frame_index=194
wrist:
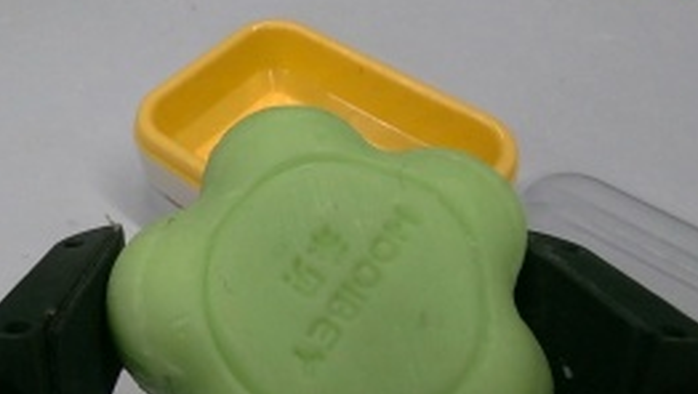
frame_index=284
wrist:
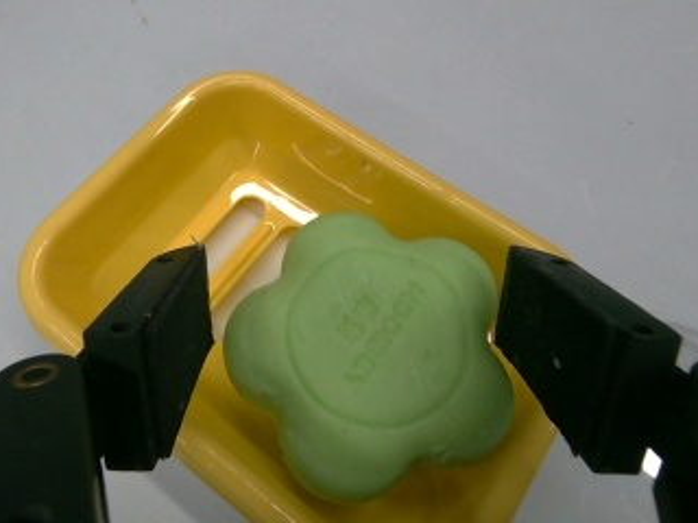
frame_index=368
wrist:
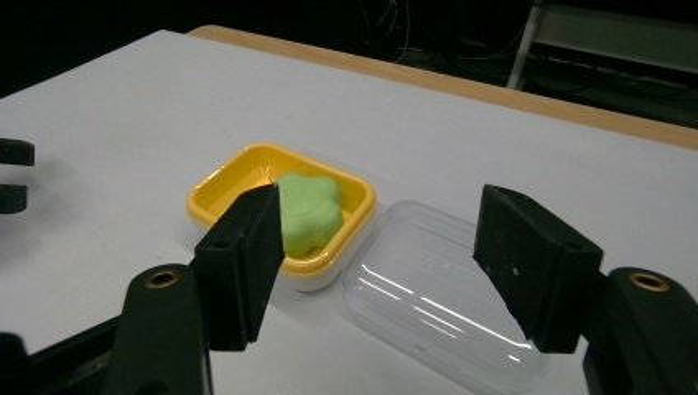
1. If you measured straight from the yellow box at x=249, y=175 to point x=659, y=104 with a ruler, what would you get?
188.2 centimeters
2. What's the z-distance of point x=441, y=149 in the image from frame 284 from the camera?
17.4 centimeters
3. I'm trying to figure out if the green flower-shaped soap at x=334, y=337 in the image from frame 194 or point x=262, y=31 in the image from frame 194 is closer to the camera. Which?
The green flower-shaped soap at x=334, y=337 in the image from frame 194
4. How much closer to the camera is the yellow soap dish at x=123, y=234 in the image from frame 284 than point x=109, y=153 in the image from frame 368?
24.1 centimeters
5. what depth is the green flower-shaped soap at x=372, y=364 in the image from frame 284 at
9.6 centimeters
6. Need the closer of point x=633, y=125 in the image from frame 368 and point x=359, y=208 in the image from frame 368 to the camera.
Point x=359, y=208 in the image from frame 368
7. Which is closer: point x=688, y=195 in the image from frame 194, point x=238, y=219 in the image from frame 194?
Point x=238, y=219 in the image from frame 194
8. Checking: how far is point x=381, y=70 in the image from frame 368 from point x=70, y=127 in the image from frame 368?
39.1 centimeters
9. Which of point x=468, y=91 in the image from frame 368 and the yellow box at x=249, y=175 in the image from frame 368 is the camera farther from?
Point x=468, y=91 in the image from frame 368
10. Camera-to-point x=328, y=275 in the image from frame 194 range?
7.1 centimeters
